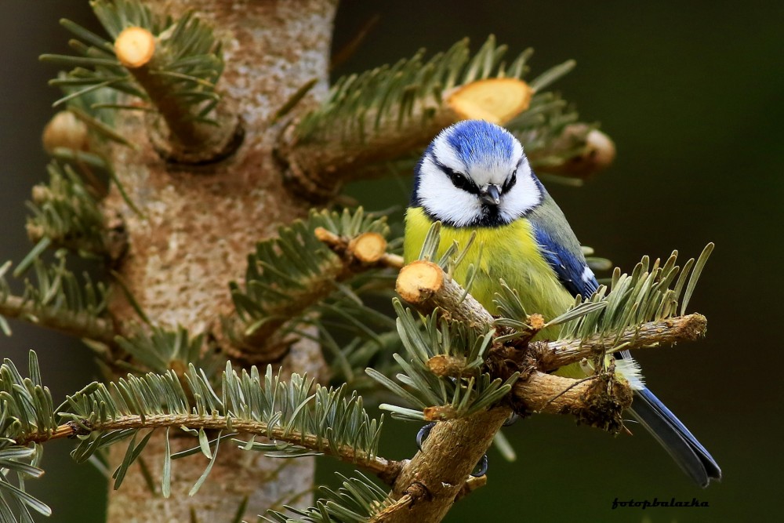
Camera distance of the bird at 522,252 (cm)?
31.6 cm
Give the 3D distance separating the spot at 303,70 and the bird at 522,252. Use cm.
6.7 cm
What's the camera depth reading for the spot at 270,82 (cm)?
31.9 cm
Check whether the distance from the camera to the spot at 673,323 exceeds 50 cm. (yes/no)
no
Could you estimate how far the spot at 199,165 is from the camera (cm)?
31.3 cm
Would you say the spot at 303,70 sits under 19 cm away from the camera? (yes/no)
no
